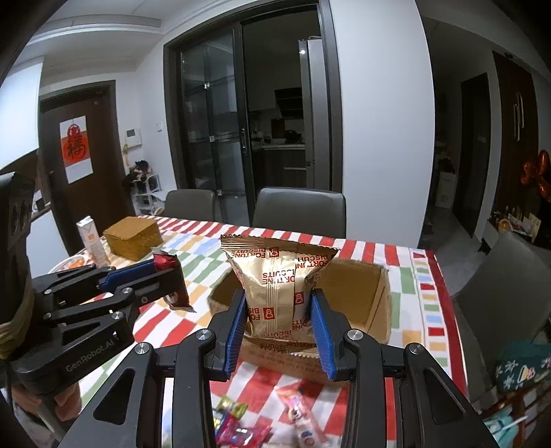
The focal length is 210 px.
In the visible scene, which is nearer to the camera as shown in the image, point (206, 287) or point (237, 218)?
point (206, 287)

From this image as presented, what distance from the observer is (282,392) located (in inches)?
10.40

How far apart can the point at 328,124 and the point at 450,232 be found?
2075 mm

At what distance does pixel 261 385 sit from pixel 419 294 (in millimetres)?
403

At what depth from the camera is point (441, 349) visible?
0.28 m

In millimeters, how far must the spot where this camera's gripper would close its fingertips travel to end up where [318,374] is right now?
213

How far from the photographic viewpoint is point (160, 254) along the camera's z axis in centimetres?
15.4

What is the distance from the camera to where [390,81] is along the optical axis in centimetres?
86.8

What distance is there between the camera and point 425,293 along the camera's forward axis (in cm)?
41.4

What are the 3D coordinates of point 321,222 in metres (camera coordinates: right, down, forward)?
(0.161, -0.056, 0.788)

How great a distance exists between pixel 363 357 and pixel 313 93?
1.64 meters

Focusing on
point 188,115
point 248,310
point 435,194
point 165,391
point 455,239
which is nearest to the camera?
point 248,310

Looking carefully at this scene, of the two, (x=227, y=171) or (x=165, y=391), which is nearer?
(x=165, y=391)

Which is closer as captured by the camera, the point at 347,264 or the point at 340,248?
the point at 347,264

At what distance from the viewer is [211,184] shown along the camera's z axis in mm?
1912

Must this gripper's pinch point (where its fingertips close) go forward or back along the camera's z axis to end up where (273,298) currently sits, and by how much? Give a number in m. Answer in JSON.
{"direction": "back", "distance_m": 0.022}

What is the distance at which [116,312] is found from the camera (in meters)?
0.08

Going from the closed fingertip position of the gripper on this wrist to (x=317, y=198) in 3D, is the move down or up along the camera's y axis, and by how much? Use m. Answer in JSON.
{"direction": "up", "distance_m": 0.185}

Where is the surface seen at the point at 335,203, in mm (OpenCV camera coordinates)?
(214, -129, 767)

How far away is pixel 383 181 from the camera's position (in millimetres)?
1197

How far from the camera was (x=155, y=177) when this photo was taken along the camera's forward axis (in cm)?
192.9

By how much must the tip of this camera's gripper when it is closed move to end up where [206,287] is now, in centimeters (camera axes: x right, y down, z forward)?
(-18.3, 8.9, 37.9)

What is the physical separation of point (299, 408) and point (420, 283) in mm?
417

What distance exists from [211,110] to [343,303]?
1.82 meters

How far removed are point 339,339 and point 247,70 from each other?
164.09 inches

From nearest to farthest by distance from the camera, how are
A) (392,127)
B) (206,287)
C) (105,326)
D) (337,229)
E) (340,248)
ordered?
(105,326) → (206,287) → (340,248) → (337,229) → (392,127)

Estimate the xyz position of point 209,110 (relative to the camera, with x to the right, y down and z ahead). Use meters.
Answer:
(-0.599, -1.099, 1.537)
